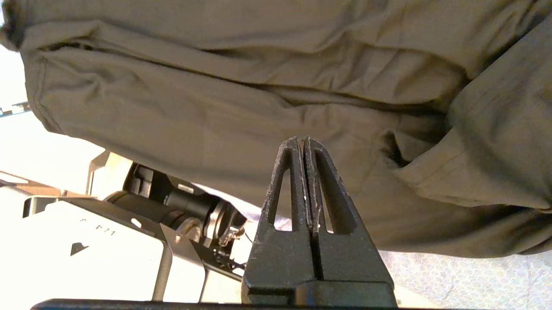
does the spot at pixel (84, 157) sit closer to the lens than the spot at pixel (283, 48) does No.
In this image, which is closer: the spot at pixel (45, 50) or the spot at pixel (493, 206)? The spot at pixel (493, 206) sits closer.
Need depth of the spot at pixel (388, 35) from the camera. That's 196mm.
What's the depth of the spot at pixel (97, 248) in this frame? 399mm or so.
